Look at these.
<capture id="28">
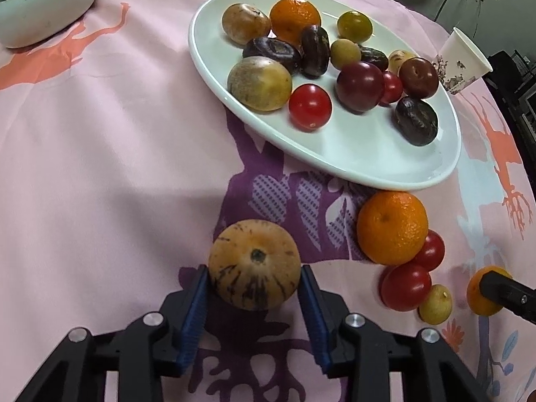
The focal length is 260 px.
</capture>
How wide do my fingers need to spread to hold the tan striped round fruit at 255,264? 40 millimetres
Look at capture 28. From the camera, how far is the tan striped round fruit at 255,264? 102 millimetres
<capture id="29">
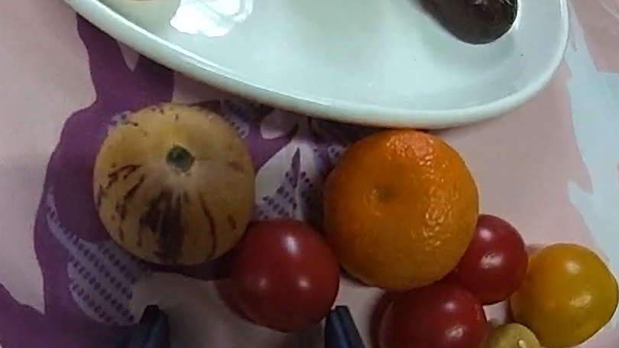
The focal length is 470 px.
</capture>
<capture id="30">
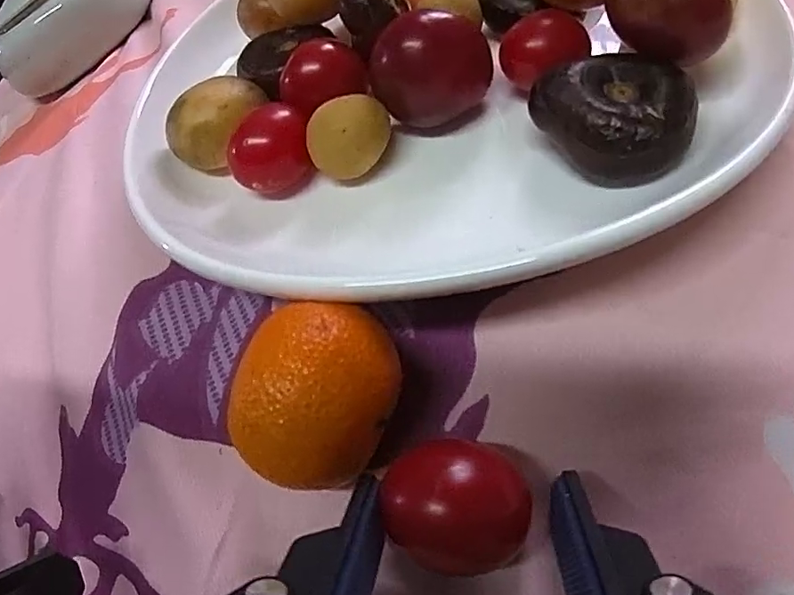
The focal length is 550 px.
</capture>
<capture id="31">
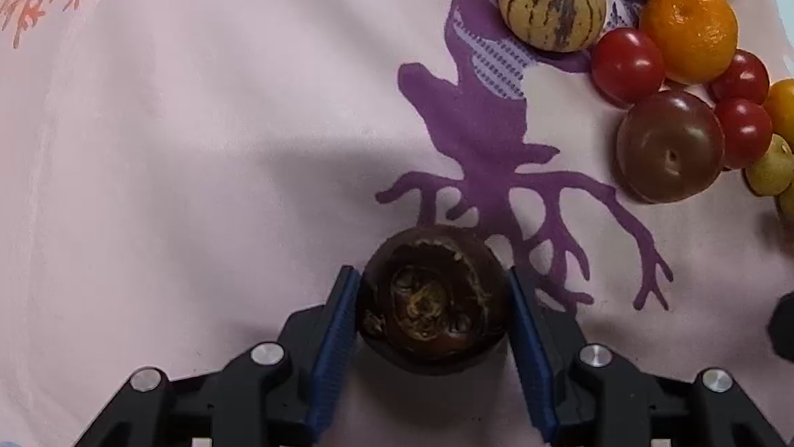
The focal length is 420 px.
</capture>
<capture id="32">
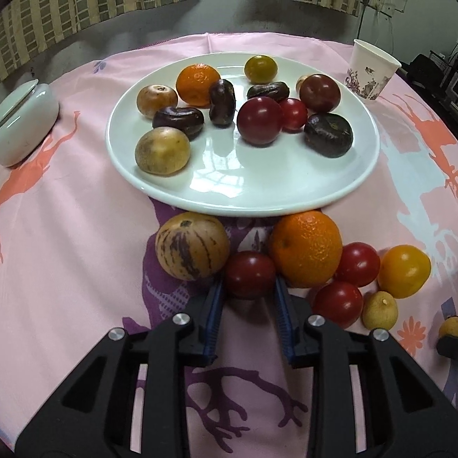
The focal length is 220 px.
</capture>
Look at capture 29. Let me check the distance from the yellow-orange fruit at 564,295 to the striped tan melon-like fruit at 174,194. 127 millimetres
